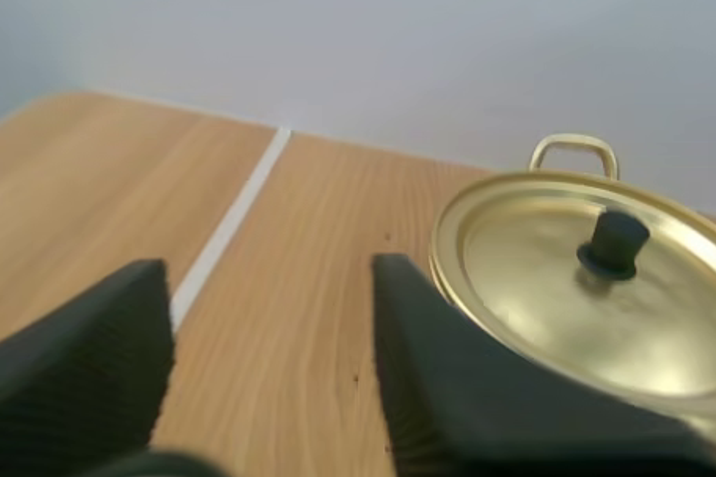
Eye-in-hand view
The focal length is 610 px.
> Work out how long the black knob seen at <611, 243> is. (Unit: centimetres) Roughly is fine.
3 cm
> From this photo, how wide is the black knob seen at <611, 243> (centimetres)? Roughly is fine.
2 cm
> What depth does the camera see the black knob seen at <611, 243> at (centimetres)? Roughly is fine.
28 cm
